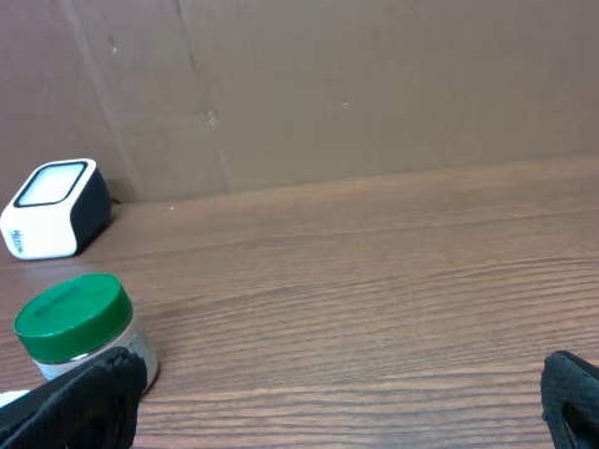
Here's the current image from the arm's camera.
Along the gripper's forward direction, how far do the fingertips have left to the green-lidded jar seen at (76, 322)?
135 mm
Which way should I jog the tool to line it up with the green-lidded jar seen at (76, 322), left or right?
left
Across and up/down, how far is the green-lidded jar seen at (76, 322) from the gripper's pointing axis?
176 mm left, then 94 mm down
